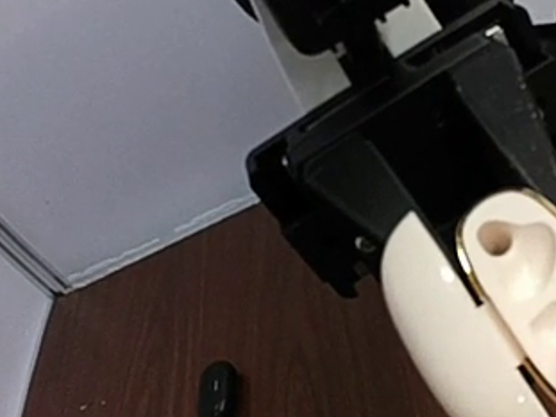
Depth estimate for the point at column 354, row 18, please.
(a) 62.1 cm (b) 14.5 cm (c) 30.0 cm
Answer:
b
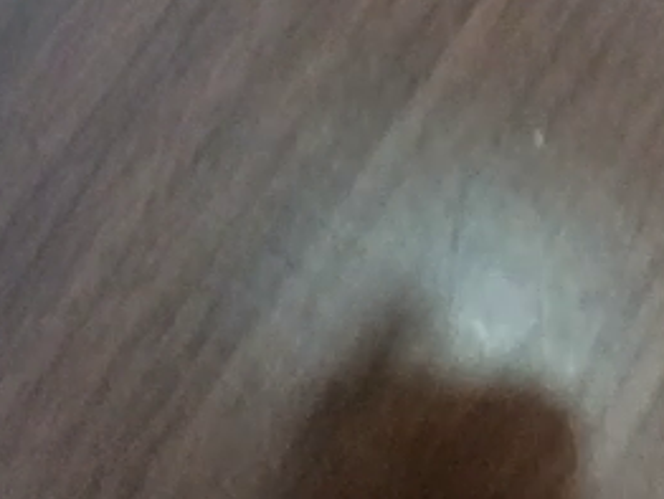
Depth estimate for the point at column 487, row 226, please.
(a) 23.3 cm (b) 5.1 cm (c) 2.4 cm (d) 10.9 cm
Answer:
d
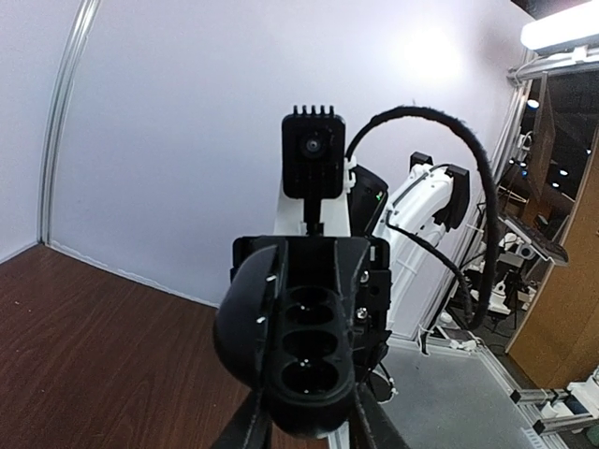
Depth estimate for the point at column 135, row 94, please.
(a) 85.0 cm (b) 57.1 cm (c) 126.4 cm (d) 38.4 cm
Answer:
b
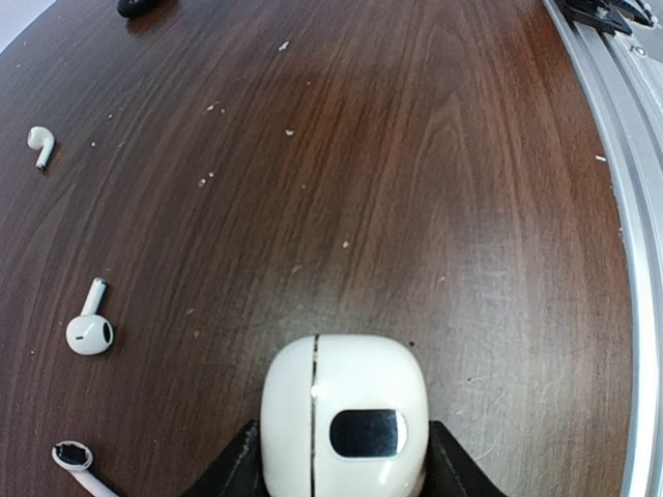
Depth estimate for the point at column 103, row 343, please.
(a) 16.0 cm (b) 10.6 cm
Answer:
b
